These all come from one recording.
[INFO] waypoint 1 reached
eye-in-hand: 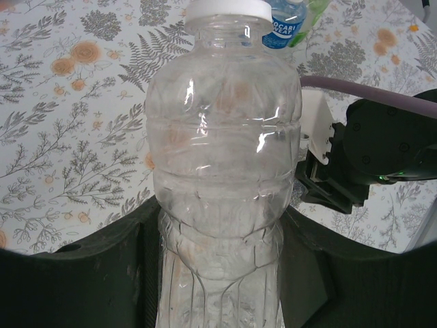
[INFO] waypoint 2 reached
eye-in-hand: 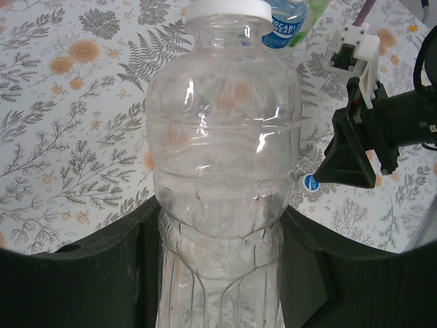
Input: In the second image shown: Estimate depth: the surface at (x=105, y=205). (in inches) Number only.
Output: 13.8
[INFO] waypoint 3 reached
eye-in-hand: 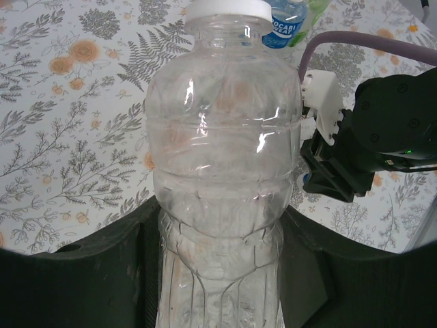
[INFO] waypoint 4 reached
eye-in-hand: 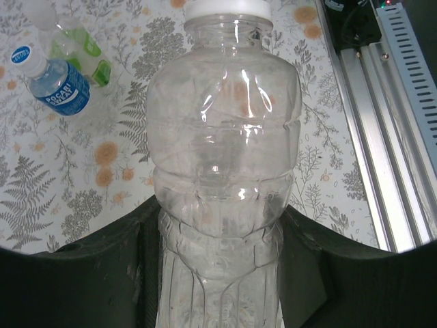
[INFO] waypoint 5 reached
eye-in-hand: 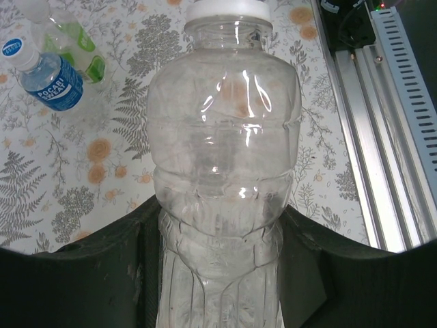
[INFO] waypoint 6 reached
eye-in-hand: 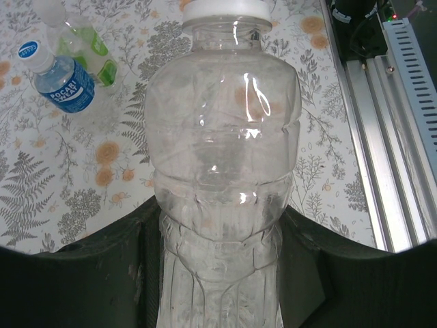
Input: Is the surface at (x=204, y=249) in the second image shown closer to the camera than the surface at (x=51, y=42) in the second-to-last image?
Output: yes
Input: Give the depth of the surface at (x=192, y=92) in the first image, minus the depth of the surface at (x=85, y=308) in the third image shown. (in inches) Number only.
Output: 1.2
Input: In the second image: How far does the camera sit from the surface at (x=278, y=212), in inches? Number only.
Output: 4.3
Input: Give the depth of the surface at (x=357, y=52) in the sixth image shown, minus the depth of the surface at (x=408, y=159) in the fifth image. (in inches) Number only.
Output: 2.3
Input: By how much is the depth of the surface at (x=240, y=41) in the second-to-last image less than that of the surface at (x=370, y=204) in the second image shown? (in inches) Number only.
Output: 13.7
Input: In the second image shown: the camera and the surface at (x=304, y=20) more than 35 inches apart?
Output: no
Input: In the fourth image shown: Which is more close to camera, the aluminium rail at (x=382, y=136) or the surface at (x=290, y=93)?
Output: surface at (x=290, y=93)
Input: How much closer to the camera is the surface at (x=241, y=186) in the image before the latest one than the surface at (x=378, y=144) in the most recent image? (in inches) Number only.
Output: 11.3
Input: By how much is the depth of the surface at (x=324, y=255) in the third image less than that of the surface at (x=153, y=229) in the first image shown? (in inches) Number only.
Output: 1.8
